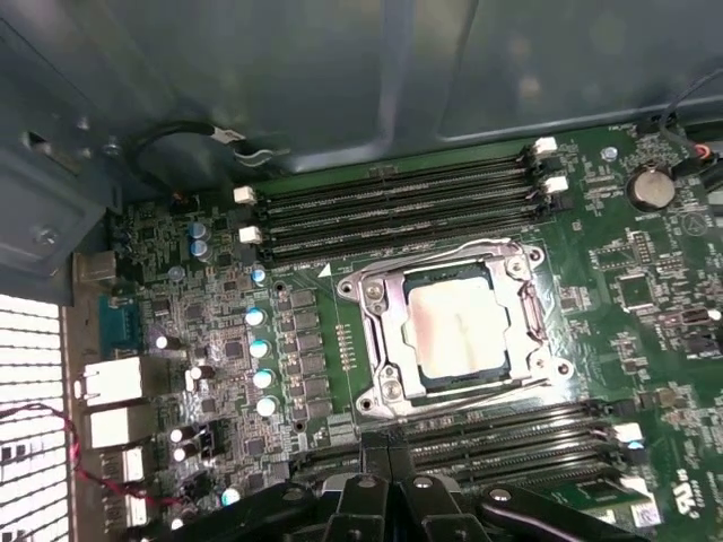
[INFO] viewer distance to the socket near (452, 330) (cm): 20.7
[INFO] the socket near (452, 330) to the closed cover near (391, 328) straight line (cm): 2.8
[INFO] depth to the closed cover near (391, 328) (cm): 20.9
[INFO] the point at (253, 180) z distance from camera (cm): 23.0
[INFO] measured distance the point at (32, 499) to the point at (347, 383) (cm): 12.4
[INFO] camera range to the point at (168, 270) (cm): 22.2
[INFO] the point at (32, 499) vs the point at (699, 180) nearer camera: point at (32, 499)
